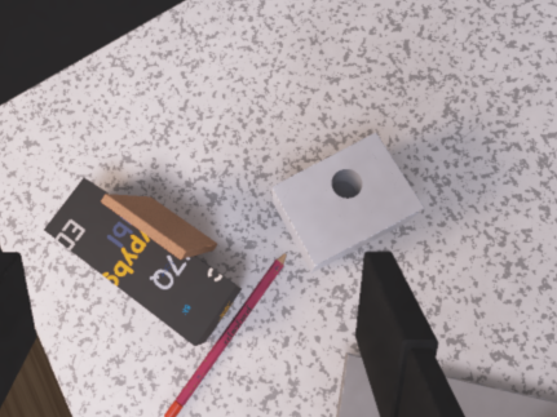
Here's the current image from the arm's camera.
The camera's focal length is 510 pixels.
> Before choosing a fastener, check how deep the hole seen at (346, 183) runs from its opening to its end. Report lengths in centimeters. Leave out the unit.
3.2
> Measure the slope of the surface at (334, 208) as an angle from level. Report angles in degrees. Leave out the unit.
0
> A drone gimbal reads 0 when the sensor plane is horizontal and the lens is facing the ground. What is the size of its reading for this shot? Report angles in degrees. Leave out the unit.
11
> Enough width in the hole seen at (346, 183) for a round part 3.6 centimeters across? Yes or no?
no
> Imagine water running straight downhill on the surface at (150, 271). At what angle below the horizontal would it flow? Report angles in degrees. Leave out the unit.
0
